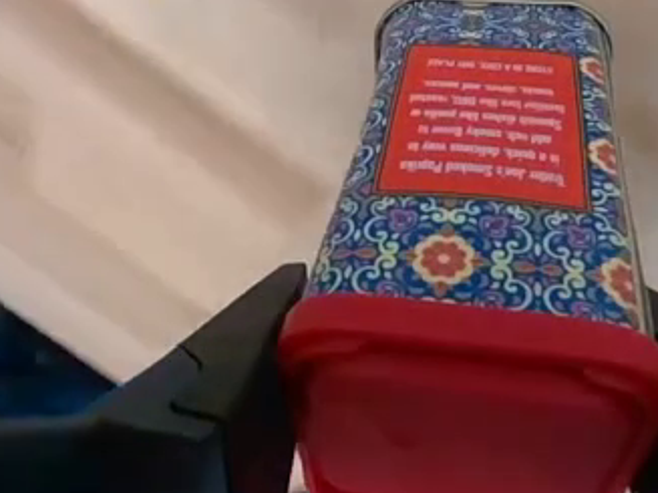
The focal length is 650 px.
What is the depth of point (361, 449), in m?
0.077
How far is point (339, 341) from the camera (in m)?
0.068
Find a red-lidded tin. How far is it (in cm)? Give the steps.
Pixel: (481, 218)
Edges: (314, 267), (638, 267)
Span in the image = 638 − 314 = 324 px
Real span ≈ 3.8 cm
Distance = focal length × real span / span in the image = 650 × 3.8 / 324 = 7.6 cm
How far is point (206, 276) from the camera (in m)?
0.247
